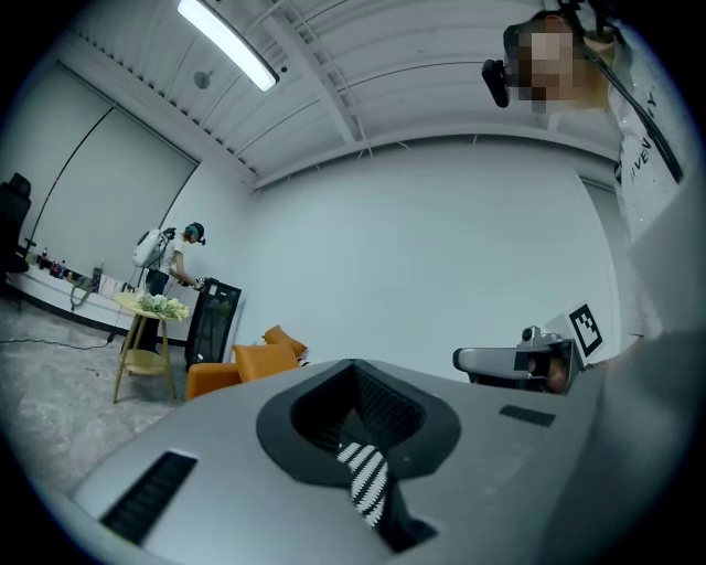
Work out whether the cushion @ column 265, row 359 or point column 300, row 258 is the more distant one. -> point column 300, row 258
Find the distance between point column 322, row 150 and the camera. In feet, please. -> 6
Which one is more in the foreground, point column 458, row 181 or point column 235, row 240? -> point column 458, row 181
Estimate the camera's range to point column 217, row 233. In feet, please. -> 7
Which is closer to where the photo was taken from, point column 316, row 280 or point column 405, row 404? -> point column 405, row 404
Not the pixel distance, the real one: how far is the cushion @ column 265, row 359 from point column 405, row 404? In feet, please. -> 3
